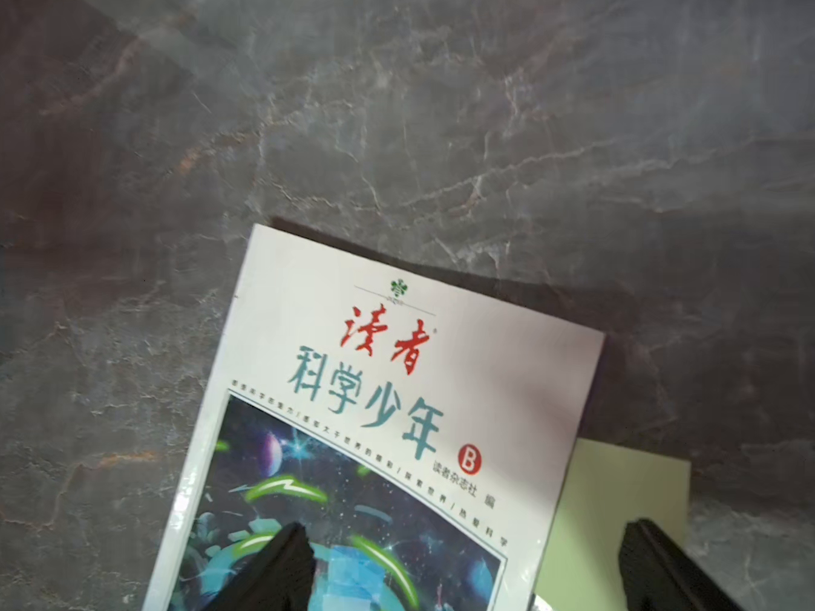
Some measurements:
Would it be a mistake to describe the magazine at (392,429) as being to the right of the pale green sticky note at (611,524) in this photo?
yes
If a divider is placed between the pale green sticky note at (611,524) and the magazine at (392,429), on which side of it in the image does the magazine at (392,429) end up, left or right?
left
